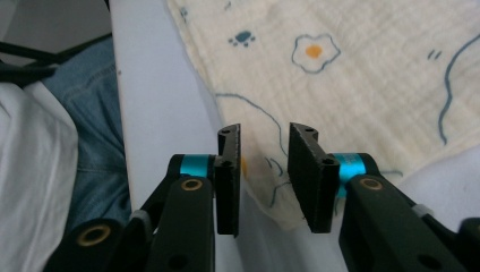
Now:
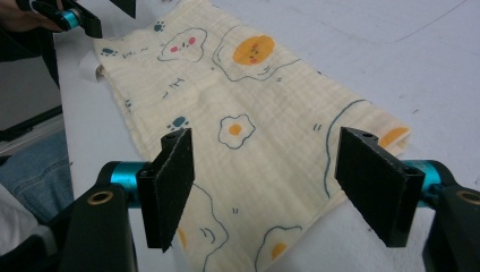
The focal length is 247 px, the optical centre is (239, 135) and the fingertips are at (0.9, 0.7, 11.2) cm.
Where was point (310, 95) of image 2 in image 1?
[428, 14]
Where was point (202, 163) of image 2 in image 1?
[269, 85]
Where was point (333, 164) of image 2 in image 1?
[456, 103]
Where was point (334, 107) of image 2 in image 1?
[465, 30]
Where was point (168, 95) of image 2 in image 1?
[231, 6]
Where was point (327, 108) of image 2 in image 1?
[454, 31]
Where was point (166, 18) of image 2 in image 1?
out of view
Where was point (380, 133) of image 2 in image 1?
out of view
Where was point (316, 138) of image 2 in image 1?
[430, 69]
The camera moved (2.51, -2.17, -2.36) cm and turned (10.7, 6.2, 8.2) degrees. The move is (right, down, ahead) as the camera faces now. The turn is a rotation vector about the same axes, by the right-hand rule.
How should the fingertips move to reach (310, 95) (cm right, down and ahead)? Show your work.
In image 1: (428, 14)
Lens distortion: small
Without the rotation = (428, 14) rotated by (-10.7, -6.2, -8.2) degrees = (364, 53)
Parallax in x = 364 - 310 = 54 px
Pixels from centre = 364 - 239 = 125 px
Depth = (focal length * move right - pixels from centre * move ahead) / parallax = (247 * 2.51 - 125 * (-2.36)) / 54 = (619.97 - (-295)) / 54 = 914.97 / 54 = 16.9 cm
Right of the camera = (x - centre x) * depth / focal length = (310 - 239) * 16.9 / 247 = 4.9 cm
Down from the camera = (y - centre y) * depth / focal length = (95 - 135) * 16.9 / 247 = -2.7 cm
Offset = (right, down, depth) - fingertips = (4.9, -2.7, 16.9) - (0.9, 0.7, 11.2) = (4.0, -3.4, 5.7) cm
Would closing now pinch that exact spot? no
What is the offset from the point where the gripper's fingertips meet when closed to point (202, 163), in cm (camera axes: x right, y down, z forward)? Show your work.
In image 1: (269, 85)
Lens distortion: small
Without the rotation = (269, 85) rotated by (-10.7, -6.2, -8.2) degrees = (238, 130)
Parallax in x = 238 - 202 = 36 px
Pixels from centre = 238 - 239 = -1 px
Depth = (focal length * move right - pixels from centre * move ahead) / parallax = (247 * 2.51 - (-1) * (-2.36)) / 36 = (619.97 - 2.36) / 36 = 617.61 / 36 = 17.2 cm
Right of the camera = (x - centre x) * depth / focal length = (202 - 239) * 17.2 / 247 = -2.6 cm
Down from the camera = (y - centre y) * depth / focal length = (163 - 135) * 17.2 / 247 = 1.9 cm
Offset = (right, down, depth) - fingertips = (-2.6, 1.9, 17.2) - (0.9, 0.7, 11.2) = (-3.5, 1.2, 6.0) cm
Would closing now pinch that exact spot? no
